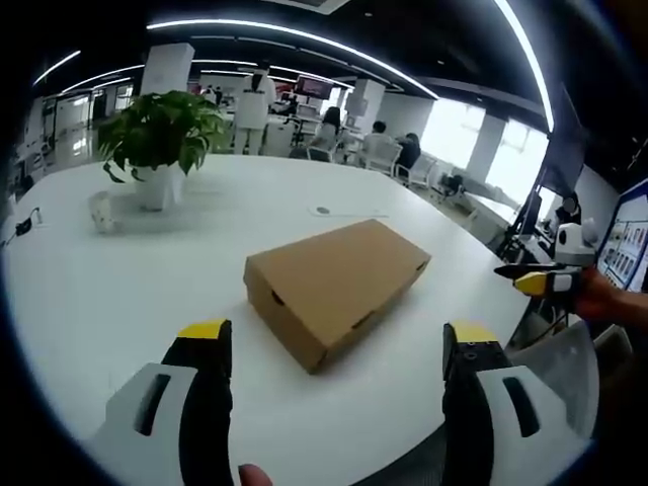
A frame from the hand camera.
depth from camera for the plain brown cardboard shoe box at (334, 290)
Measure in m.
0.258 meters
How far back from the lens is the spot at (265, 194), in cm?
64.2 centimeters
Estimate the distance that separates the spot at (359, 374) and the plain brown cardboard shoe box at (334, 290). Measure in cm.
13.0 centimeters
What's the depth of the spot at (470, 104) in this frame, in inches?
161.3 inches
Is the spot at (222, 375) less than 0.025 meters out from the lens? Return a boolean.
false
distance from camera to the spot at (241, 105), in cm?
218.0 centimeters
